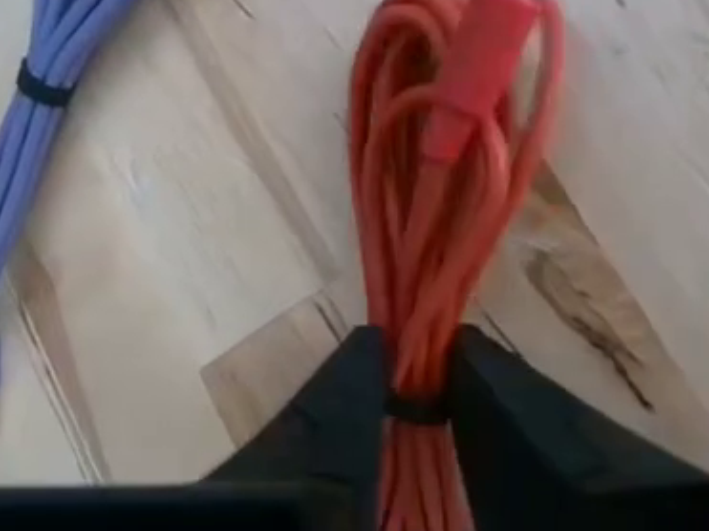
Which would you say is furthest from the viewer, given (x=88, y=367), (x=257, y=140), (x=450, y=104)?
(x=88, y=367)

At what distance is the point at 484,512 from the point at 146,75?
0.114 meters

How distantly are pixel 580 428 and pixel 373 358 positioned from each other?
0.032 meters

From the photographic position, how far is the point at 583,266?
0.337 feet

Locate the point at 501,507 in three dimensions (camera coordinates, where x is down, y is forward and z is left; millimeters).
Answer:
(29, 76, -18)

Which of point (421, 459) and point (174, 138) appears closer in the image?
point (421, 459)

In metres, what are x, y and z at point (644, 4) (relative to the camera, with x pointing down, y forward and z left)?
(-0.041, 0.095, -0.046)

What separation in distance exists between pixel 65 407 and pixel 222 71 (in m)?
0.096

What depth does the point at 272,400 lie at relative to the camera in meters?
0.133

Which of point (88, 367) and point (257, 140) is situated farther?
point (88, 367)

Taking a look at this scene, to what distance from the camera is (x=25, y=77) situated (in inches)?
5.50

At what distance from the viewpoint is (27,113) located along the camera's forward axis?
14.3cm

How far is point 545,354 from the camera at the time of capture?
0.107 m

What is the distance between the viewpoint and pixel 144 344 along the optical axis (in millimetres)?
147

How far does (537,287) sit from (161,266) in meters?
0.084

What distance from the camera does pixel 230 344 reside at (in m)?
0.136

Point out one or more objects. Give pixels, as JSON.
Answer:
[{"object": "black tie", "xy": [408, 405]}]

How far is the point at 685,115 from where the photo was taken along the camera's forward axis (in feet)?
0.308
